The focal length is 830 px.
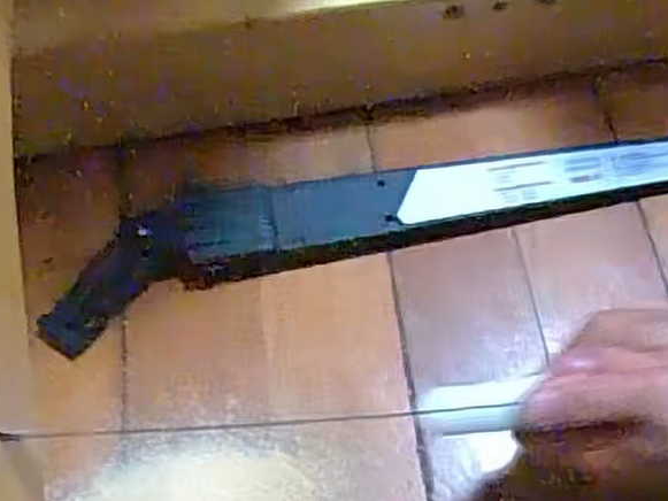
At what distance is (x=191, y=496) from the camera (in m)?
0.492

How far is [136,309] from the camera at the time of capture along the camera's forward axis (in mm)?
549

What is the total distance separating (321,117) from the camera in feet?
2.010

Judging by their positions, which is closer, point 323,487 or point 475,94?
point 323,487

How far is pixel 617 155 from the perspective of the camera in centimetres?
58.6

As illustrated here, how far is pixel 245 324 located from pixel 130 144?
0.151m

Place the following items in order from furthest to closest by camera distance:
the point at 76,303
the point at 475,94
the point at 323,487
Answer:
the point at 475,94, the point at 76,303, the point at 323,487

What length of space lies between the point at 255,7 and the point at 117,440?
28.5 centimetres

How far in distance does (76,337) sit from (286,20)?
0.248 meters

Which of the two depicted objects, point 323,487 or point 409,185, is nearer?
point 323,487

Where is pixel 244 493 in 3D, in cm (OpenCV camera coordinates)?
(-5.3, 14.4, 49.3)

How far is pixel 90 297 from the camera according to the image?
546 millimetres

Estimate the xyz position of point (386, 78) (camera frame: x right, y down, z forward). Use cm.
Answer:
(3.8, -12.3, 59.6)

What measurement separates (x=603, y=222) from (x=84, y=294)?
1.175 feet

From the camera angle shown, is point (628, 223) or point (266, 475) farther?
point (628, 223)

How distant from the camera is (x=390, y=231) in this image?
1.852 feet

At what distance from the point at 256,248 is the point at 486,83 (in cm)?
21.0

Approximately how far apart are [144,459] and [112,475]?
0.066 feet

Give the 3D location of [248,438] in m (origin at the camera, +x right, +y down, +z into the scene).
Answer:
(-0.052, 0.115, 0.510)

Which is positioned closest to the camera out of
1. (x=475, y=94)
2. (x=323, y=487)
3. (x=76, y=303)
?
(x=323, y=487)

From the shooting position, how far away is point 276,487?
0.495 meters

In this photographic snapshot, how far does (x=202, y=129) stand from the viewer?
0.596 metres

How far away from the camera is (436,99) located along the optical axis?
24.16 inches
